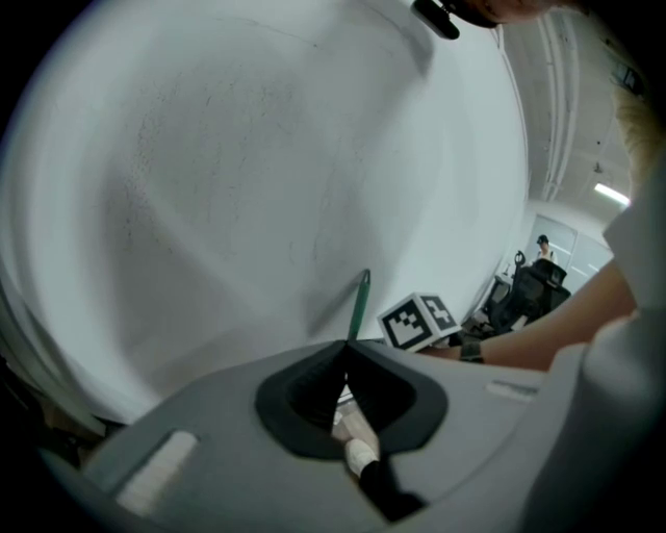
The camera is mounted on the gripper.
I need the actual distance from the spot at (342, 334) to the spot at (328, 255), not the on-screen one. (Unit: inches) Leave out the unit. 8.4
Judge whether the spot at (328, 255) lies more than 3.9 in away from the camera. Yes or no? yes
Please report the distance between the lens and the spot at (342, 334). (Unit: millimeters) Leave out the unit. 351
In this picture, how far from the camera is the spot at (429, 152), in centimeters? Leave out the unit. 24.3
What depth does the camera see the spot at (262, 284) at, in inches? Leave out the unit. 8.1
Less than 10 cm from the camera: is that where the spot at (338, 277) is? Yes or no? no
